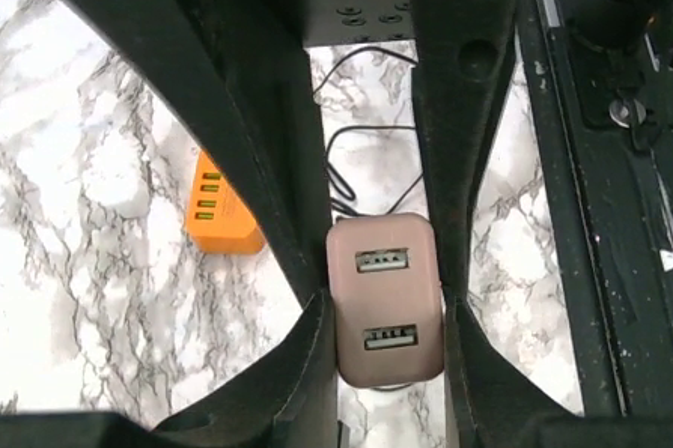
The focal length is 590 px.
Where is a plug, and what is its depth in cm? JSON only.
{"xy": [383, 302], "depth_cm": 13.7}
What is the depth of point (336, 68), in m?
0.502
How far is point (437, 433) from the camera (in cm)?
38.9
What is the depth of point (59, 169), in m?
0.452
